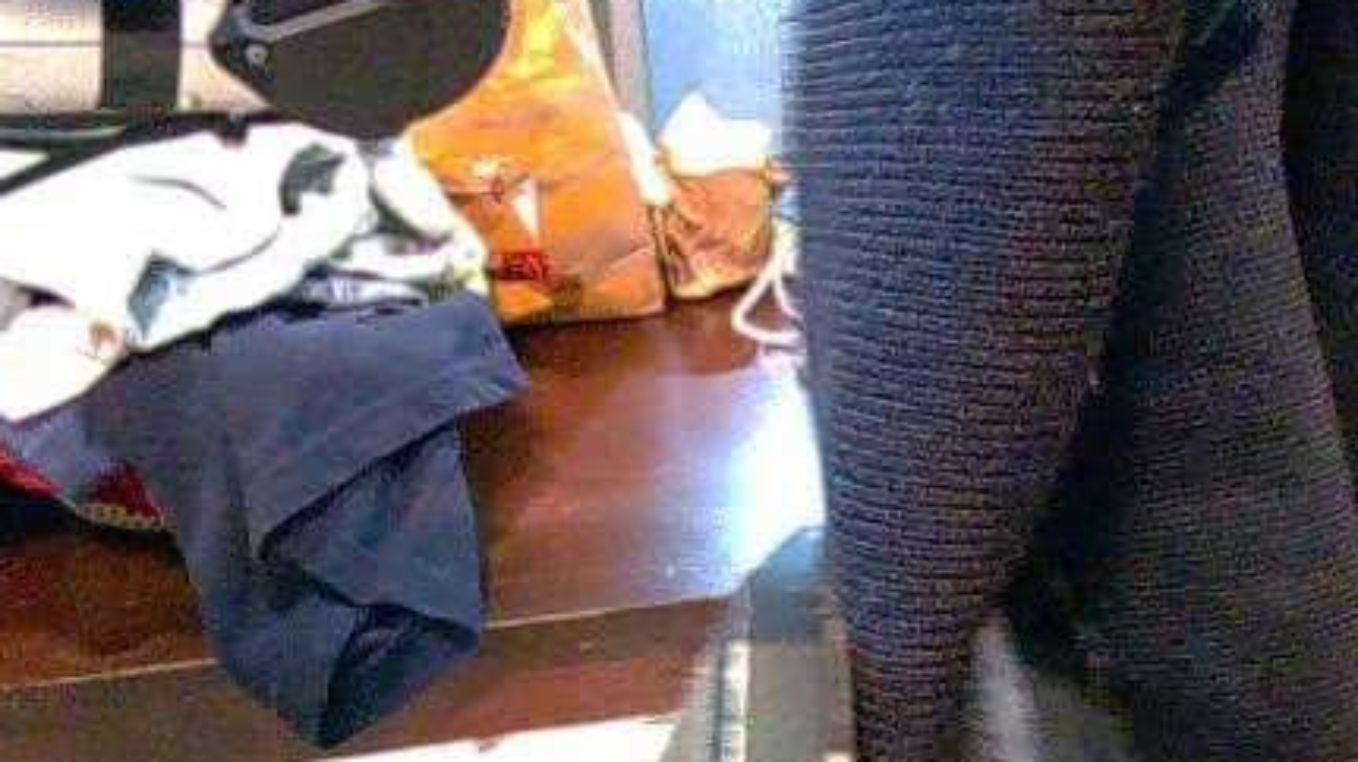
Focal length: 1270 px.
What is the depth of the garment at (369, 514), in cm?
61.7
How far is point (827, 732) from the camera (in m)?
0.073
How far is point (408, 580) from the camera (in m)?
0.568
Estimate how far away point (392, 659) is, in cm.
56.0
